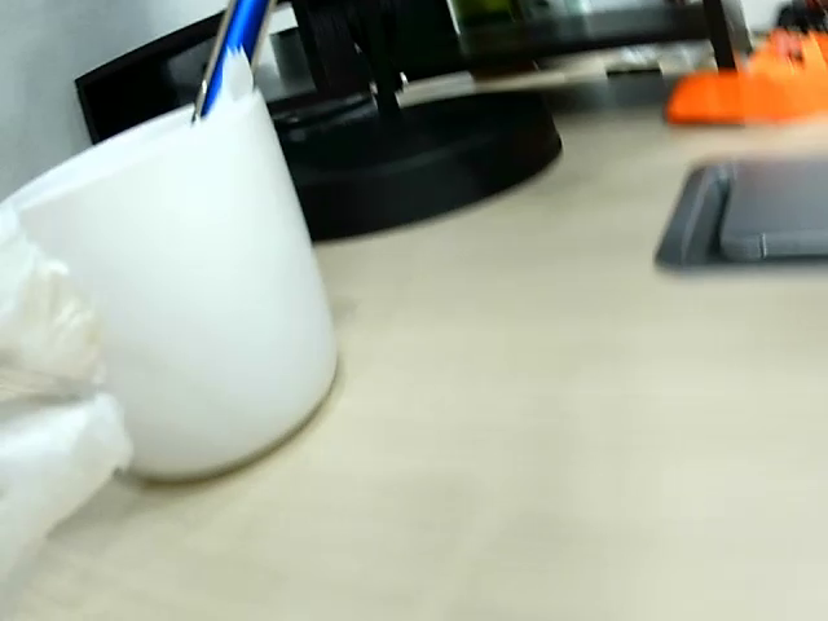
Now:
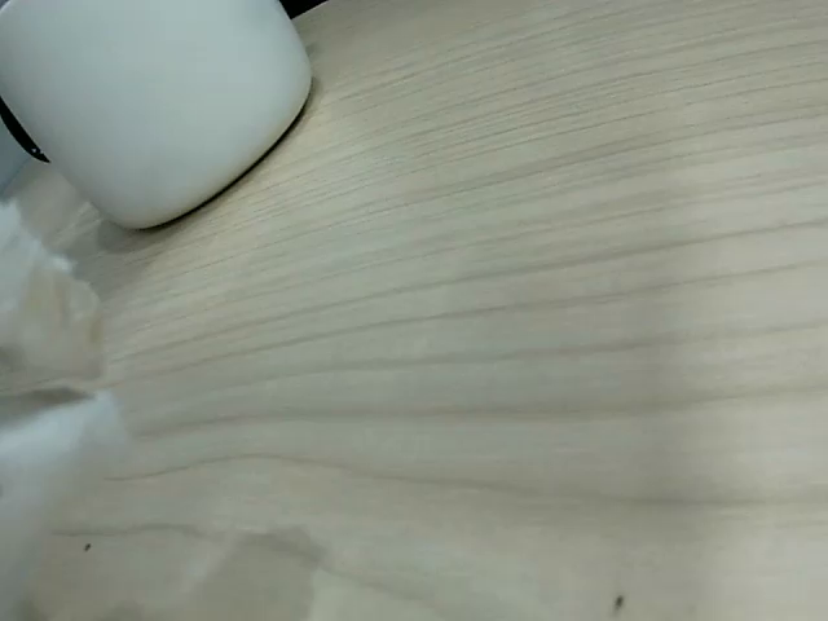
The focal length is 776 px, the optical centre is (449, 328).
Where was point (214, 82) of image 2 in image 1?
[230, 367]
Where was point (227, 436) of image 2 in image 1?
out of view
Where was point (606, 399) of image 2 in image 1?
out of view
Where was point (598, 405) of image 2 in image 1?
out of view
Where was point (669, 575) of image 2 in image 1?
out of view
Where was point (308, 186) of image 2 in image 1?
[303, 516]
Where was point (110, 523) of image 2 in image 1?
out of view
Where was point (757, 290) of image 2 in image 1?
out of view
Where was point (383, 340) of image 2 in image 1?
out of view
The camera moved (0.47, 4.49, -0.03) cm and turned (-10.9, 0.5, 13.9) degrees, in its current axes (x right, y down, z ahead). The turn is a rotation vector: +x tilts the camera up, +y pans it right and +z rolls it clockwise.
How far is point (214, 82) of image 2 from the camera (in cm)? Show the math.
Match in image 1: (230, 367)
Lens distortion: too large to triangulate
Estimated depth ≈ 15.7 cm
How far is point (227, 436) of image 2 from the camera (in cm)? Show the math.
Match in image 1: out of view, so can't triangulate
Estimated depth ≈ 11.2 cm
